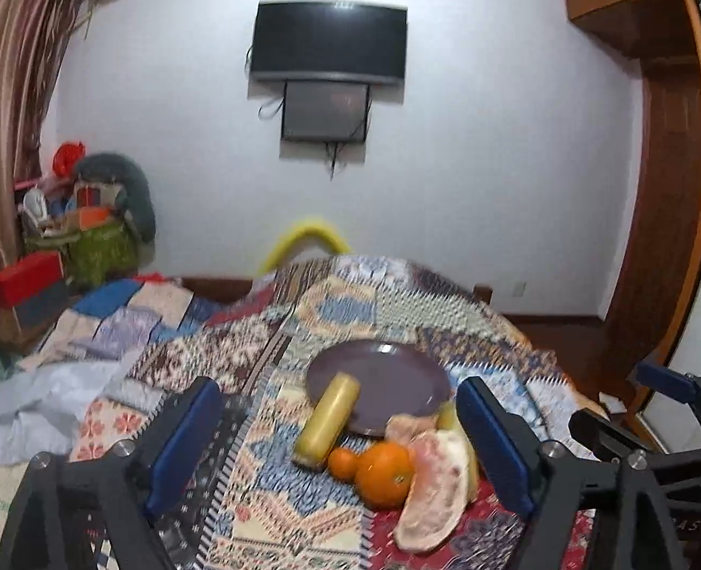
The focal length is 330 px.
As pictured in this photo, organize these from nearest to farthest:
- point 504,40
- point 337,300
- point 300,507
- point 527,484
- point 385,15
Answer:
1. point 527,484
2. point 300,507
3. point 337,300
4. point 385,15
5. point 504,40

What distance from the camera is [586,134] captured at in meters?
1.465

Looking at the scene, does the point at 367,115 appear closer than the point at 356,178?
Yes

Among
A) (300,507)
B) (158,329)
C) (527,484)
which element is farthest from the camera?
(158,329)

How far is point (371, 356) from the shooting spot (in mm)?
481

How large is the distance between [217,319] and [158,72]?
1.459 metres

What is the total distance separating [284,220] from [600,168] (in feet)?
6.395

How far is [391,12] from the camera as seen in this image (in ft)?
3.820

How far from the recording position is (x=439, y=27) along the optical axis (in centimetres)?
124.9

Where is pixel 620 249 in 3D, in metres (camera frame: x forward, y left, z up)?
(1.733, -1.893, 0.257)

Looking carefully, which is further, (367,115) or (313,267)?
(367,115)

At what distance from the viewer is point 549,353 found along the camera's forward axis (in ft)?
1.694

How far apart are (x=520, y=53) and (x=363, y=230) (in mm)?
1361

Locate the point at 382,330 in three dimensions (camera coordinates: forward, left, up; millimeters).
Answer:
(583, -58, -80)

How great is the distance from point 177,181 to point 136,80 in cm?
66.2

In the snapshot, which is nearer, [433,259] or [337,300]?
[337,300]

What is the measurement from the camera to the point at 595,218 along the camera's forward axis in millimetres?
1672

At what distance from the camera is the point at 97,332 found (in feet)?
2.336

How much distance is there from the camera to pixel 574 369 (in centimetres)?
149.2

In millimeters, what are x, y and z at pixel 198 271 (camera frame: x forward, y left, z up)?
(1647, 818, 78)

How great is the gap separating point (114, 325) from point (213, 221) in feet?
2.981

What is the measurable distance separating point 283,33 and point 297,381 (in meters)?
1.520

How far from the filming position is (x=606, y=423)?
0.113 metres
